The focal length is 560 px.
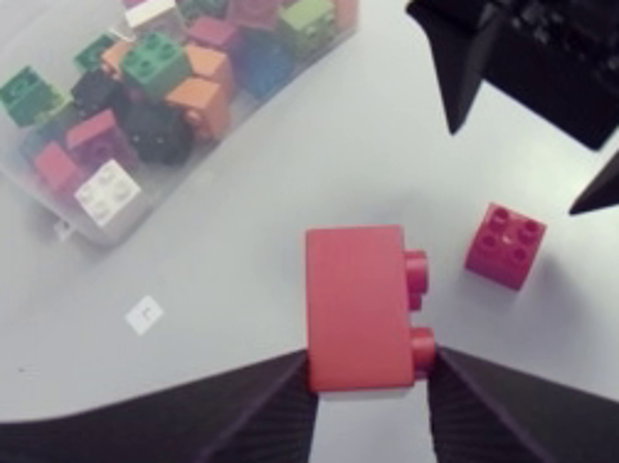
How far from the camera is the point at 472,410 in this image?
0.074m

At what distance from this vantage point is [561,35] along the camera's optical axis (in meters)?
0.127

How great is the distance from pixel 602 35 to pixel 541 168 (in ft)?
0.637

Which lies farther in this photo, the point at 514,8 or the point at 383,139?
the point at 383,139

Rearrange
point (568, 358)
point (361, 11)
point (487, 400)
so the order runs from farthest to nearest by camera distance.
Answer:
point (361, 11), point (568, 358), point (487, 400)

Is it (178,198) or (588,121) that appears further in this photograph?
(178,198)

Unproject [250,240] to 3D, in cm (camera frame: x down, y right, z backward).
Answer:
(0.5, -3.2, -30.1)

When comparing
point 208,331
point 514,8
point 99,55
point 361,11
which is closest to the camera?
point 514,8

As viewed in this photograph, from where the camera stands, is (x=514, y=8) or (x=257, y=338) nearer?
(x=514, y=8)

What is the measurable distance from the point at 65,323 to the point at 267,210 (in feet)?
0.436

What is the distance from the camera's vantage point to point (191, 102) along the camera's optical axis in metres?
0.283

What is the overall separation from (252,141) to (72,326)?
151 mm

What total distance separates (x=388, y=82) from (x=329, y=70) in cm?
4.0

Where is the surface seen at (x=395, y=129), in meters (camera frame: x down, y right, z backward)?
(-0.060, 0.050, -0.321)

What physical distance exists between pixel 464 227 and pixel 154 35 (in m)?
0.182

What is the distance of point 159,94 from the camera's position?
25.9cm

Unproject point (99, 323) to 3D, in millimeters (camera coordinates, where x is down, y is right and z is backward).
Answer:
(51, -116, -290)

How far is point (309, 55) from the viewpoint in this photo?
1.118 feet

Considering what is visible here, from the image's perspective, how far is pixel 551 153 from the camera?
0.299 m

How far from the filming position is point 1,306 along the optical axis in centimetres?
30.4

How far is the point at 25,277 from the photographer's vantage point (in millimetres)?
311

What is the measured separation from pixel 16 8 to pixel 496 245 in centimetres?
22.6

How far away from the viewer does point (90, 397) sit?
0.891 feet
